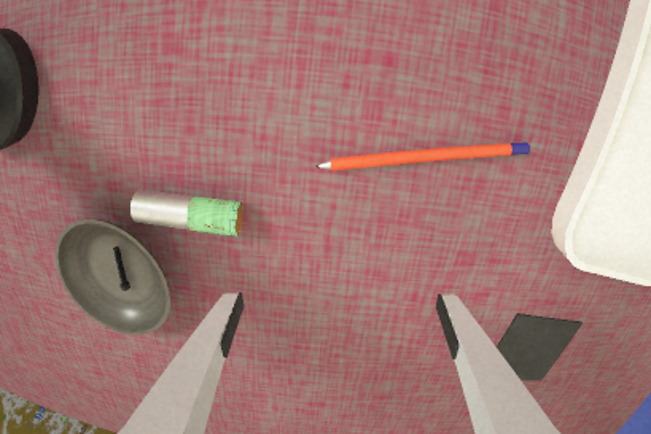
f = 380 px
**How much should the hand move in the plane normal to the approach direction to point right at the tile?
(A) left by 0.17 meters, then up by 0.14 meters
(B) left by 0.17 meters, then down by 0.14 meters
(C) right by 0.17 meters, then up by 0.14 meters
(D) right by 0.17 meters, then down by 0.14 meters**
(D)

**distance left right from fingers to the bolt?
(A) left by 0.16 meters
(B) right by 0.16 meters**
(A)

**How far the fingers are from the battery?
(A) 0.13 meters
(B) 0.08 meters**
(A)

**Tell me the sideways distance I'd have to cover to line up with the pen.
(A) right by 0.05 meters
(B) left by 0.05 meters**
(A)

**Can you tell me how I should move the hand, sideways, vertically and forward or back, to get to the spot at 56,54?
(A) right by 0.19 meters, then down by 0.10 meters, then forward by 0.11 meters
(B) left by 0.19 meters, then down by 0.10 meters, then forward by 0.11 meters
(C) left by 0.19 meters, then up by 0.10 meters, then forward by 0.11 meters
(D) right by 0.19 meters, then up by 0.10 meters, then forward by 0.11 meters**
(C)

**camera image wise should i go up or down to be aiming at the pen
(A) up
(B) down**
(A)

**Is the bowl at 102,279 left or right of the robot hand?
(A) left
(B) right**
(A)

